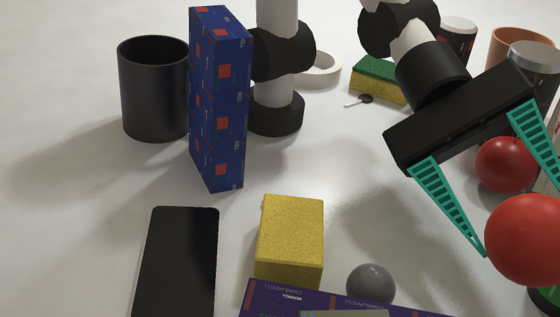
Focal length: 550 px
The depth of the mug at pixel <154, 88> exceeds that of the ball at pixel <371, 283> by 15.7 centimetres.
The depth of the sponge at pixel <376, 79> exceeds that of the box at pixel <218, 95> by 26.8 centimetres.
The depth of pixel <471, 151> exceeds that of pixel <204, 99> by 16.0 centimetres.
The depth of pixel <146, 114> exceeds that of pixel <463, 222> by 15.4 centimetres.
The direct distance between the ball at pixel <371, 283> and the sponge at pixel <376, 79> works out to 40.3 centimetres.
